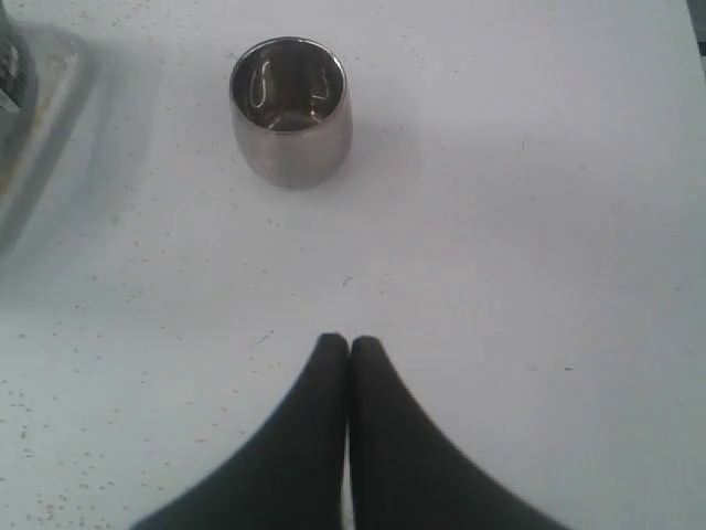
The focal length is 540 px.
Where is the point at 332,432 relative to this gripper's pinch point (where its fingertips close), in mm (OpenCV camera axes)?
(-2, -4, -39)

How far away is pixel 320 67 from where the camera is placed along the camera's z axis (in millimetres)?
330

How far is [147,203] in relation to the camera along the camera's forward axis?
0.367 meters

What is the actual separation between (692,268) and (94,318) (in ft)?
1.224

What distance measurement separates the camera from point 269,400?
0.315m

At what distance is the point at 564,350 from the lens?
326mm

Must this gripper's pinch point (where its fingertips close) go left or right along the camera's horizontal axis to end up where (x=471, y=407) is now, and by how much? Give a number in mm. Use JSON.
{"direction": "right", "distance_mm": 69}

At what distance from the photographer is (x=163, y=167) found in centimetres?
37.8

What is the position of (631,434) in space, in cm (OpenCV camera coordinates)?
(15.6, 10.7, 30.7)

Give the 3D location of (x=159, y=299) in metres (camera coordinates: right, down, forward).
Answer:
(-0.120, 0.035, 0.340)

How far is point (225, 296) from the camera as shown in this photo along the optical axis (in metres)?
0.340

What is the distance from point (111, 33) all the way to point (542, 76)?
13.03 inches

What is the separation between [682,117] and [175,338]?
0.377 metres

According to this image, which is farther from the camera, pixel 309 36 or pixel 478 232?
pixel 309 36

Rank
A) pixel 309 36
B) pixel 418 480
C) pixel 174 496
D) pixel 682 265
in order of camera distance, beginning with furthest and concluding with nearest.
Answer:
pixel 309 36
pixel 682 265
pixel 174 496
pixel 418 480

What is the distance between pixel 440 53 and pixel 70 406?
1.137 feet

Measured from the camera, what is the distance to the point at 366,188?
37.1cm

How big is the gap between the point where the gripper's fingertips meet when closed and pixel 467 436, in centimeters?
21.2

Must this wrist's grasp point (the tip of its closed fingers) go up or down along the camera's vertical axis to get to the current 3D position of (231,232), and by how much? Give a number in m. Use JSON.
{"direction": "up", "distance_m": 0.039}

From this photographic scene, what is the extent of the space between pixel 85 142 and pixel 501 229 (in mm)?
294

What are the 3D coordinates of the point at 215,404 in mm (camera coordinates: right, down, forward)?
(-79, 93, 315)

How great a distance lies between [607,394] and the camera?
31.6cm

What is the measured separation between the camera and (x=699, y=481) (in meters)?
0.297

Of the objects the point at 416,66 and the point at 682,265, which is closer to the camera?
the point at 682,265

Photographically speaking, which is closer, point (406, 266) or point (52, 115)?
point (406, 266)

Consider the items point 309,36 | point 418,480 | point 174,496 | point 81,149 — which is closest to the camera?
point 418,480

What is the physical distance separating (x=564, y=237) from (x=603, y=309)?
51mm
